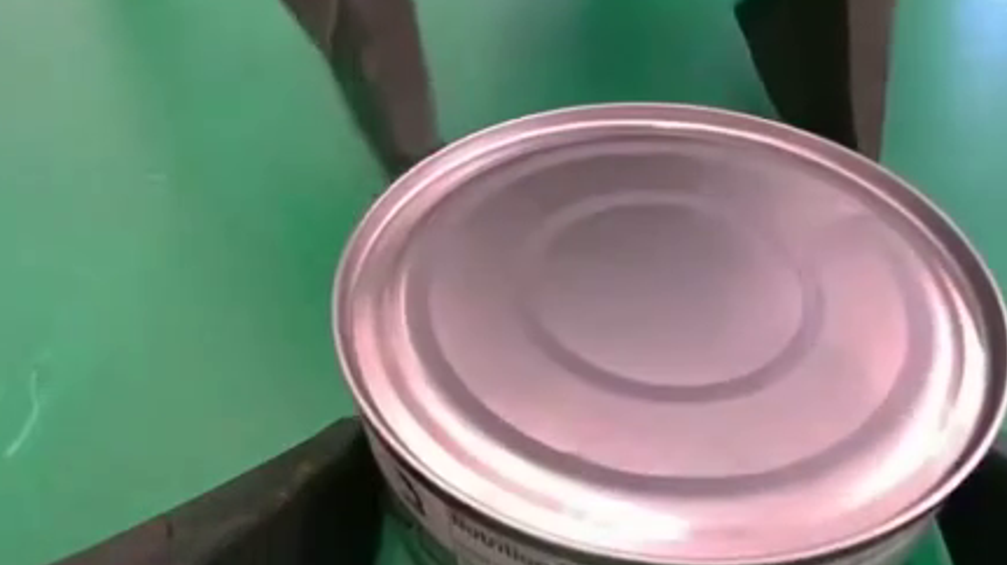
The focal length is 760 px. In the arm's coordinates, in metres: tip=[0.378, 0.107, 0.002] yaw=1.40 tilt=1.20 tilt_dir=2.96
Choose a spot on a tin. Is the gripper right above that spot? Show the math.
Tin: pixel (671, 339)
Spot straight below the gripper: (658, 446)
Offset right in the picture ≈ 0.001 m
Offset up in the picture ≈ 0.002 m
Picture right, in the arm's axes = (cos(yaw), sin(yaw)) = (cos(1.40), sin(1.40)) = (0.170, 0.985)
Picture up, in the arm's axes = (-sin(yaw), cos(yaw)) = (-0.985, 0.170)
Move = offset right × picture right + offset up × picture up = 0.001 × (0.170, 0.985) + 0.002 × (-0.985, 0.170) = (-0.002, 0.001) m
New position = tip + move = (0.378, 0.107) + (-0.002, 0.001) = (0.376, 0.108) m
Distance to move = √((-0.002)² + 0.001²) = 0.002 m
Lined up (within 0.02 m)? 0.002 < 0.02, so yes
